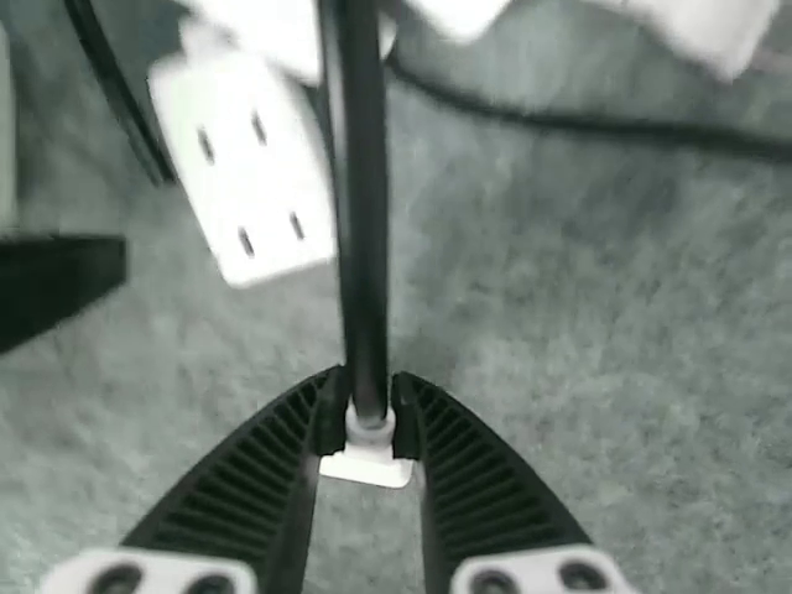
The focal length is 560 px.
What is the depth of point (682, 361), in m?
0.154
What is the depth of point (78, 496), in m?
0.173
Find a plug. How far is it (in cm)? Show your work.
Location: (238, 123)
Endpoints: (203, 32), (293, 270)
Span in pixels = √((293 - 203)² + (270 - 32)²) = 254 px
Actual span ≈ 5.4 cm
Distance = focal length × actual span / span in pixels = 560 × 5.4 / 254 = 11.9 cm
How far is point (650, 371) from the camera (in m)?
0.155
